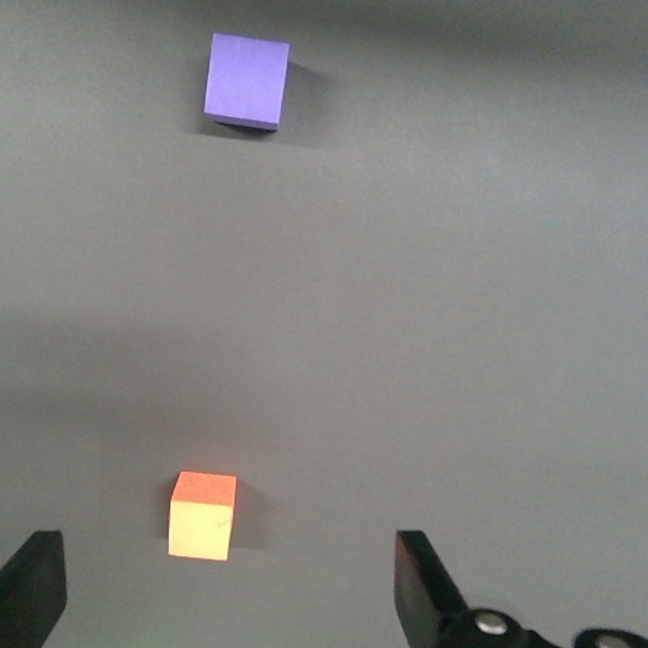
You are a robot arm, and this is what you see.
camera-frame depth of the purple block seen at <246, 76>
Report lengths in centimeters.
44.9
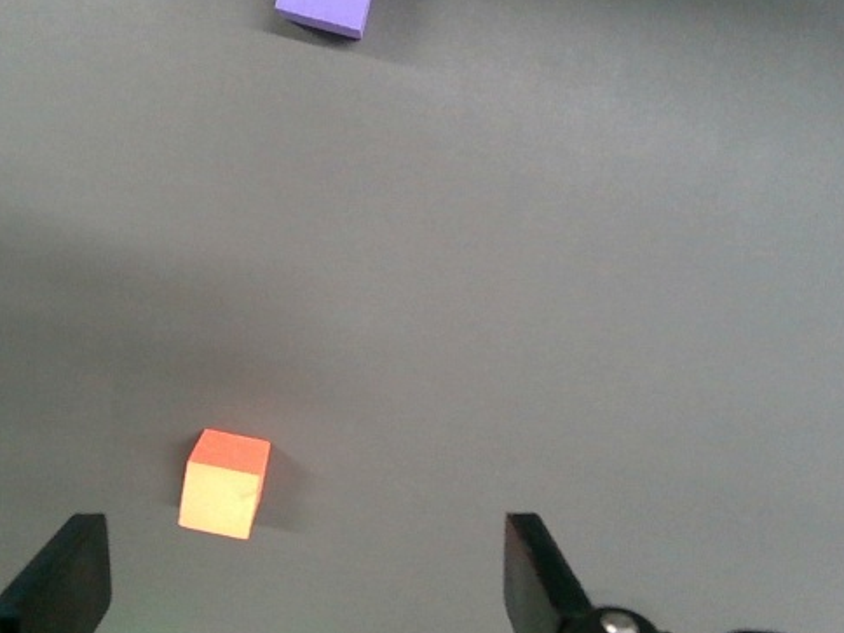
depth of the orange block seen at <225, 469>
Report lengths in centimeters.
55.6
